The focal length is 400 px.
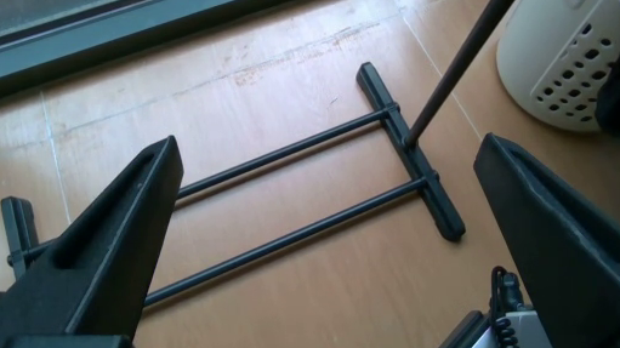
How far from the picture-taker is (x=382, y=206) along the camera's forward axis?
2.542ft

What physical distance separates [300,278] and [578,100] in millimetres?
600

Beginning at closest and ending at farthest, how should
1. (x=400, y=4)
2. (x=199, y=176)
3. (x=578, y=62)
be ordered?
(x=578, y=62), (x=199, y=176), (x=400, y=4)

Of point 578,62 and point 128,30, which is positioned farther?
point 128,30

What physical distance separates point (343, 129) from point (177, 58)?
0.407m

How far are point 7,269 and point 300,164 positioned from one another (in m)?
0.578

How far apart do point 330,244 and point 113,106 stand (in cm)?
54.1

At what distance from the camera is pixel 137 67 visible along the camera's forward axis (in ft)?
2.822

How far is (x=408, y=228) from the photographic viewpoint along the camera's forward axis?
2.503 ft

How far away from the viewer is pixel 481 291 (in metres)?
0.730

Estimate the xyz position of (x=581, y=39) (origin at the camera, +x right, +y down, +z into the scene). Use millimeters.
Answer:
(422, -209, 611)

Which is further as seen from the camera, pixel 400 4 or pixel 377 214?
pixel 400 4

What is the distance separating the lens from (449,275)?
73.7 centimetres

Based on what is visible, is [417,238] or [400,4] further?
[400,4]

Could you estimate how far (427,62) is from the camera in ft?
2.914

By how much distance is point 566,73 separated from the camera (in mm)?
688

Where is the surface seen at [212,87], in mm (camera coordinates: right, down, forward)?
(-211, -187, 848)

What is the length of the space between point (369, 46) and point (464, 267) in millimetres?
512

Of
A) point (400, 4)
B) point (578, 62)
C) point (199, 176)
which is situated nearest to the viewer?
point (578, 62)

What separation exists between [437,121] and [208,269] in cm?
54.8

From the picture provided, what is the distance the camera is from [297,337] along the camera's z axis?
695mm

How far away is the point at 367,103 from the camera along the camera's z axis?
848 millimetres

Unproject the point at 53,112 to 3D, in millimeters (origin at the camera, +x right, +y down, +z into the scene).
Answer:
(-544, -132, 819)
